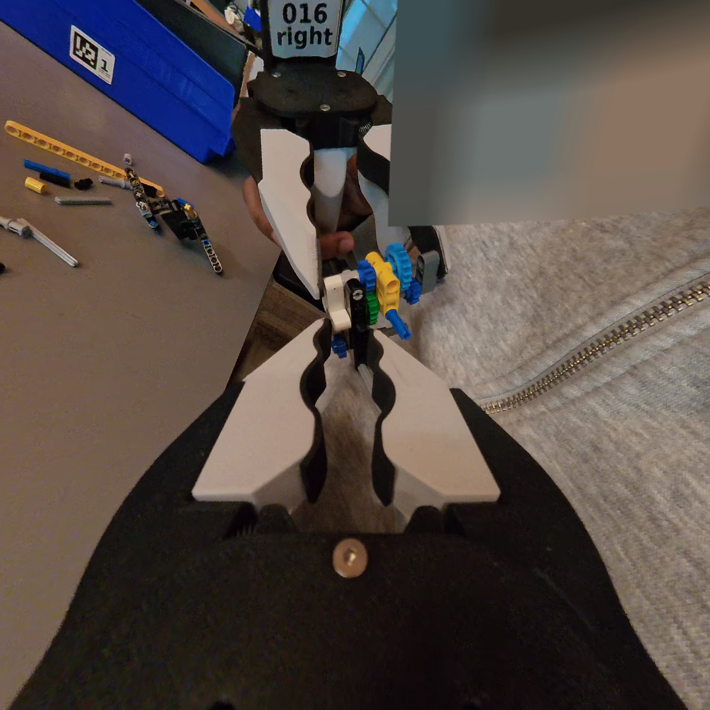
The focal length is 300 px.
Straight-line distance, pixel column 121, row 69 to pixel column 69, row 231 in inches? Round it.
11 inches.
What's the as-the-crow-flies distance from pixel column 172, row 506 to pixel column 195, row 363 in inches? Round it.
6 inches.
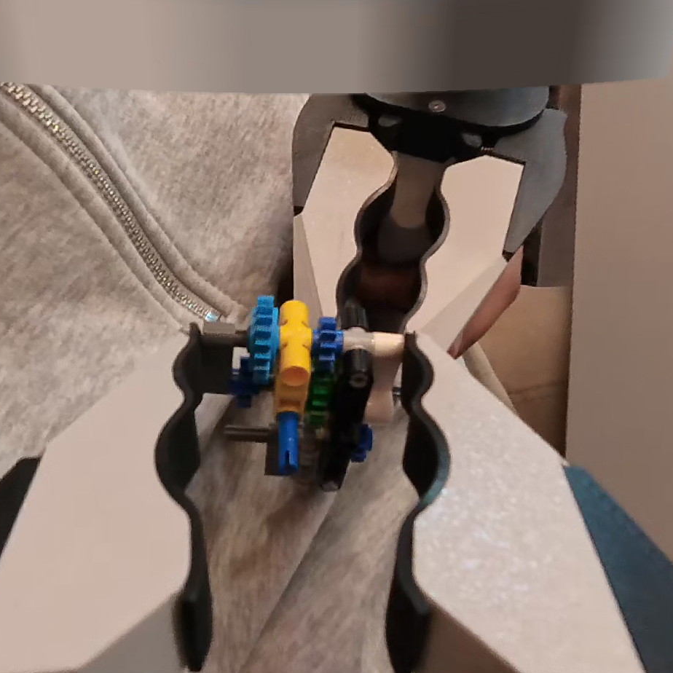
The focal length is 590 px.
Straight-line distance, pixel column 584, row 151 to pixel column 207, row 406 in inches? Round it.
11 inches.
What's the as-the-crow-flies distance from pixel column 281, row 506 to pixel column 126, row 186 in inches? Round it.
5 inches.
